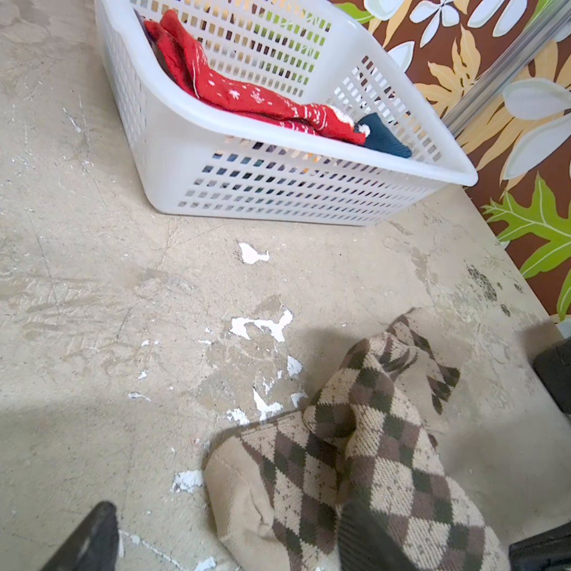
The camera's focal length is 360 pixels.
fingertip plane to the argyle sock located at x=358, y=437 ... 9.2 cm
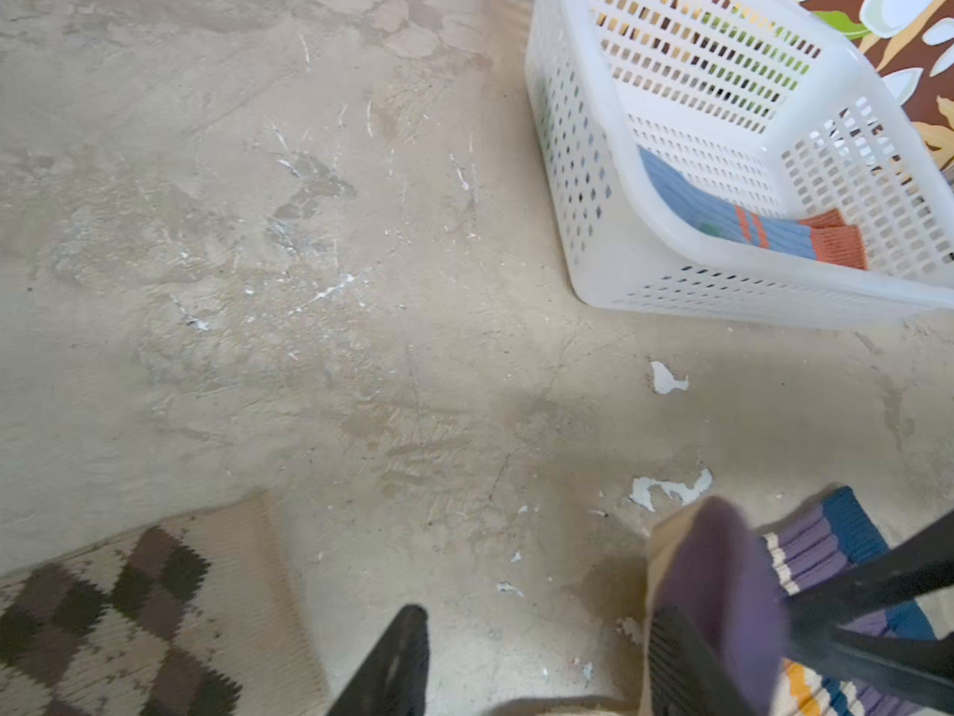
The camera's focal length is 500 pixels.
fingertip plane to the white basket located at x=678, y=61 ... 40.0 cm
